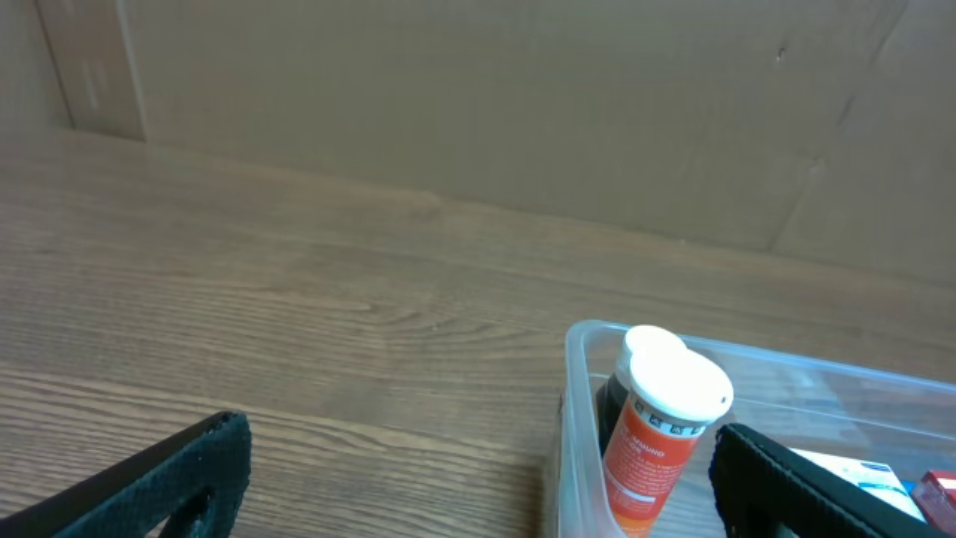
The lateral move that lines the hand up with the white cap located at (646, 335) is 0.078 m to the right.
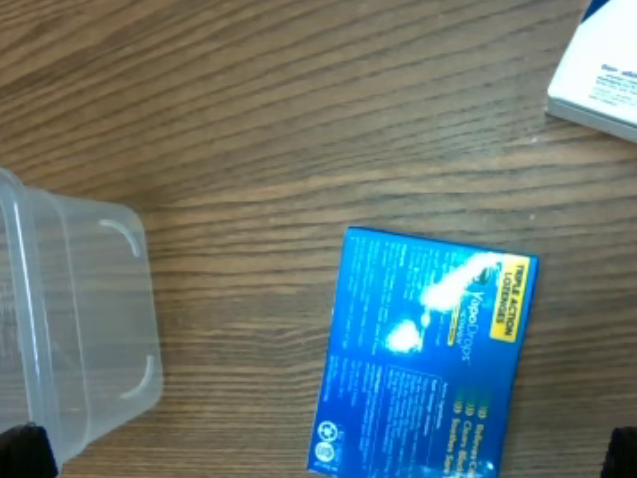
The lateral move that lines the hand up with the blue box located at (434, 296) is 0.047 m to the right.
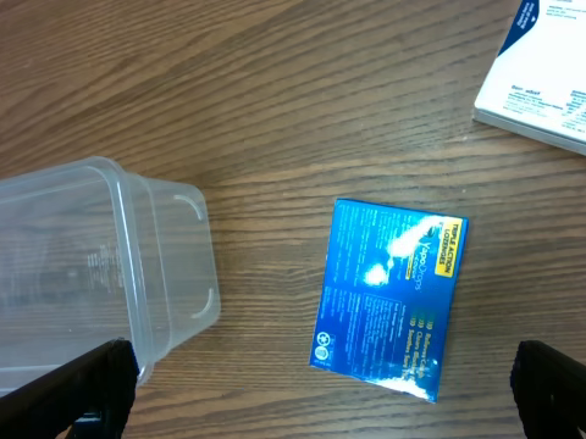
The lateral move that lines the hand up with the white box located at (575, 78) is 0.130 m to the right.
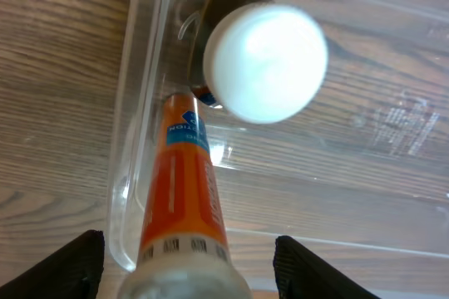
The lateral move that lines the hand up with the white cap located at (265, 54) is 0.019 m to the right.
